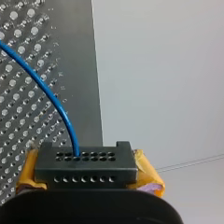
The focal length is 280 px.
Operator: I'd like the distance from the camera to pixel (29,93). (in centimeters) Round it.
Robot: Roughly 37 cm from the viewpoint.
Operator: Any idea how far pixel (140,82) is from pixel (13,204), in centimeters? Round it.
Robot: My estimate is 113 cm.
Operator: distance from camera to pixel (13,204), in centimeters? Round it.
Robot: It's roughly 8 cm from the lens.
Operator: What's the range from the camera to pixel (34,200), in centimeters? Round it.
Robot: Close to 8 cm.
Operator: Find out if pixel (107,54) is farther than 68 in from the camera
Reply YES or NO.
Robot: NO
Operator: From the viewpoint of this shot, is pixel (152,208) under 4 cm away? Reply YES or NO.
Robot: NO
